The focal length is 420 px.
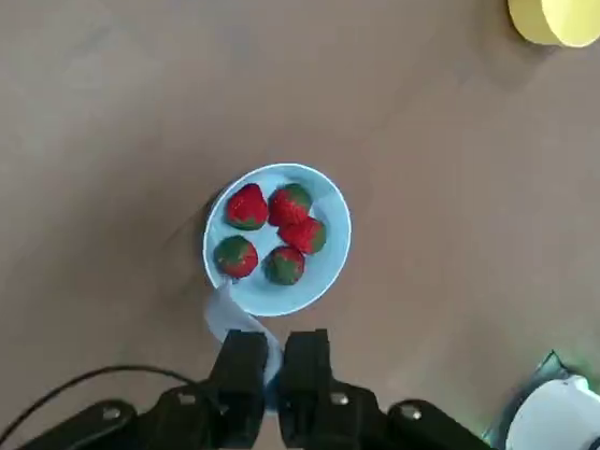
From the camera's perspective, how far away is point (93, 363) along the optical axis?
0.320 m

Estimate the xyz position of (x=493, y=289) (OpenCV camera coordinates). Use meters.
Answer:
(0.232, 0.077, 0.497)

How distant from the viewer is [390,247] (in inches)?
16.42

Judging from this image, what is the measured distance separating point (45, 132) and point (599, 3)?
52.2 centimetres

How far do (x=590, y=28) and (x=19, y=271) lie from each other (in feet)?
1.819

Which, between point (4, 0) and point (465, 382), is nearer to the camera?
point (4, 0)

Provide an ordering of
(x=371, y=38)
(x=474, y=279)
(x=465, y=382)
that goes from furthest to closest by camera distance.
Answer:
1. (x=465, y=382)
2. (x=474, y=279)
3. (x=371, y=38)

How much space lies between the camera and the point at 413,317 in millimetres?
452

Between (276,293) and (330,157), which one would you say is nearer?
(276,293)

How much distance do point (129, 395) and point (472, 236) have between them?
37.5 centimetres

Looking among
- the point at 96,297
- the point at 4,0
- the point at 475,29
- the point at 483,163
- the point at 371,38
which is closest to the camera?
the point at 4,0

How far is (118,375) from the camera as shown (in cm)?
33.1

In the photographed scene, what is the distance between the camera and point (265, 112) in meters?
0.334

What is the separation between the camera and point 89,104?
28.2 centimetres

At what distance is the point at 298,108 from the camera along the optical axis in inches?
13.57

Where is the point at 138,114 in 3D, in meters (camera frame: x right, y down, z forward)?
(-0.115, -0.079, 0.296)

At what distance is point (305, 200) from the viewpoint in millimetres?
328

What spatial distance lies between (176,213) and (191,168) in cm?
3.7

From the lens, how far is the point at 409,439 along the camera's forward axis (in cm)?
9.5

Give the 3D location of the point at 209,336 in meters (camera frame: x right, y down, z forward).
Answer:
(-0.077, 0.095, 0.355)

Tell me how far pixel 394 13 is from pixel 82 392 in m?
0.406

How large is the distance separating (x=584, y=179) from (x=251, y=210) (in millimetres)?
459

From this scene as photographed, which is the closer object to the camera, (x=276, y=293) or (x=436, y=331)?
(x=276, y=293)
